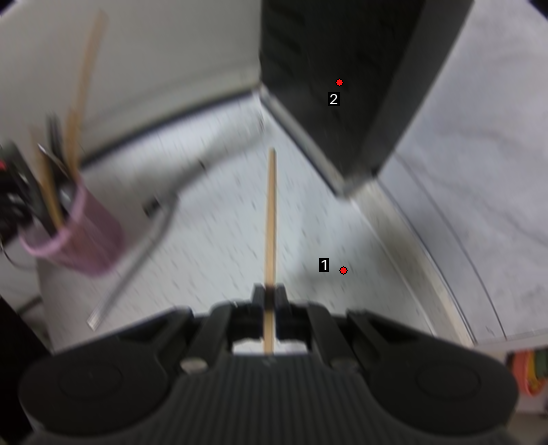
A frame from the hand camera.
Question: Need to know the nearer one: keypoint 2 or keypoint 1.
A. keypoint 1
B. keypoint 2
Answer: B

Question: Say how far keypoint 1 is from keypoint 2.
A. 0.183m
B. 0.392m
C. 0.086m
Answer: A

